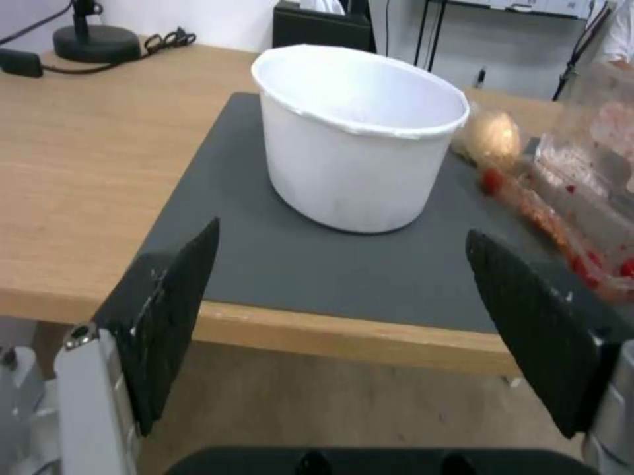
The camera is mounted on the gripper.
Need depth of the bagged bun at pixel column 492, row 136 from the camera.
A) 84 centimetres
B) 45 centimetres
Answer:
B
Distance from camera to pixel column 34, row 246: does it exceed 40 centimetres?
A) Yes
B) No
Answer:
B
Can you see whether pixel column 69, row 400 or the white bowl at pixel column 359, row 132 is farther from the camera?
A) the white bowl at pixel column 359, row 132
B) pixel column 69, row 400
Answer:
A
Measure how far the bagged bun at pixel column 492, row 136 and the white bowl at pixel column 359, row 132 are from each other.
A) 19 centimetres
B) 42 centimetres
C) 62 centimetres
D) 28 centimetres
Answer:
D
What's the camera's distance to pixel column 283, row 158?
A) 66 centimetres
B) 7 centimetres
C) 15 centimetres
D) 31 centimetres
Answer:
D
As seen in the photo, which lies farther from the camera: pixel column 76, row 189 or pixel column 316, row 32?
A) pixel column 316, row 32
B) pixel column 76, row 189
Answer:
A
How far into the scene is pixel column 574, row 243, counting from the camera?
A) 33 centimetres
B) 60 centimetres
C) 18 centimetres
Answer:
A
